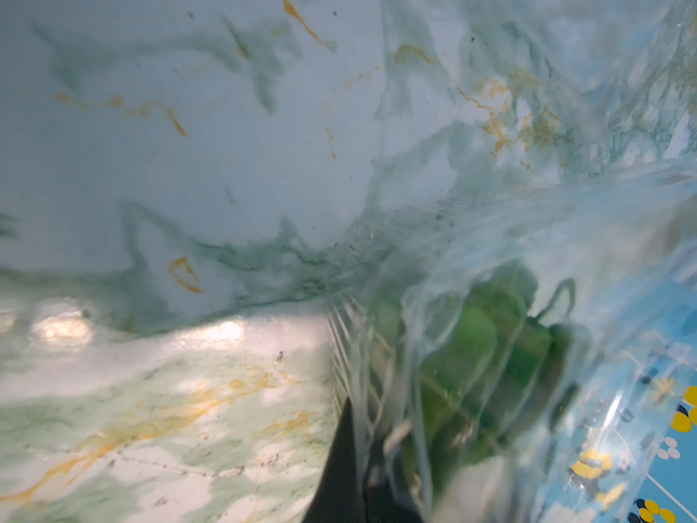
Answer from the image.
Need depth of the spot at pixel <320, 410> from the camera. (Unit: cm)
14.0 centimetres.
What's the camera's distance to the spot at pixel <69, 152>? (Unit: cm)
6.5 centimetres.
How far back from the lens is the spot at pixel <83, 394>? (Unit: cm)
8.6 centimetres.
